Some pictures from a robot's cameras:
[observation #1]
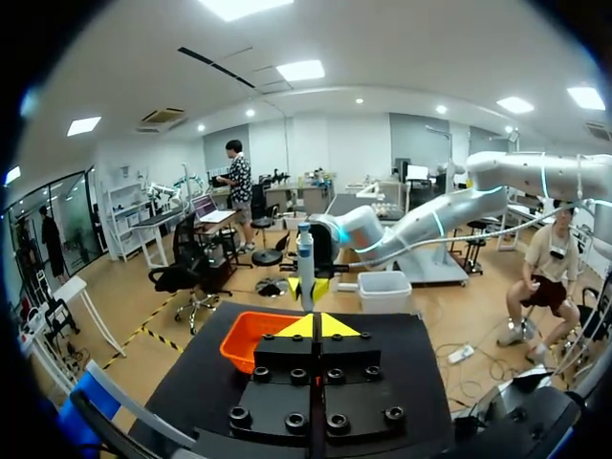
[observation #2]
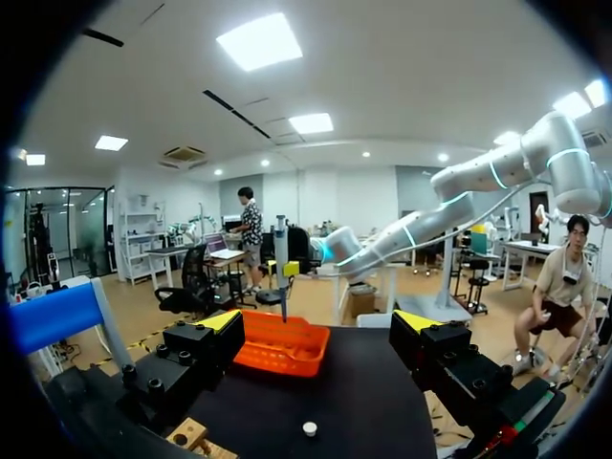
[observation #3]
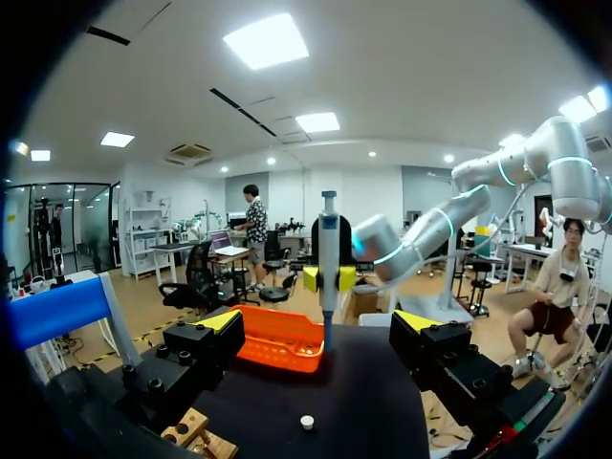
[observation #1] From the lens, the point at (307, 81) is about 8 feet away.
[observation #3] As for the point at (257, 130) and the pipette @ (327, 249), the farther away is the point at (257, 130).
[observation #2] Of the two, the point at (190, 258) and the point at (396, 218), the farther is the point at (396, 218).
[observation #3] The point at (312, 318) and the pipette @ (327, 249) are 7 feet apart.
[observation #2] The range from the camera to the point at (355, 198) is 17 feet.
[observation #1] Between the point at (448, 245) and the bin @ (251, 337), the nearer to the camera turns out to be the bin @ (251, 337).
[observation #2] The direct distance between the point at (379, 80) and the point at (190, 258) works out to 8 feet.
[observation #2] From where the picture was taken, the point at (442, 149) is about 10 feet away.
